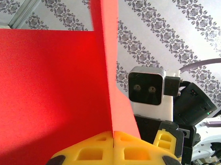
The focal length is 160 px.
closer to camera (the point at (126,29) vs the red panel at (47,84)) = red panel at (47,84)
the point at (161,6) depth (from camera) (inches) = 25.4
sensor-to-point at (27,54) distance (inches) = 4.5
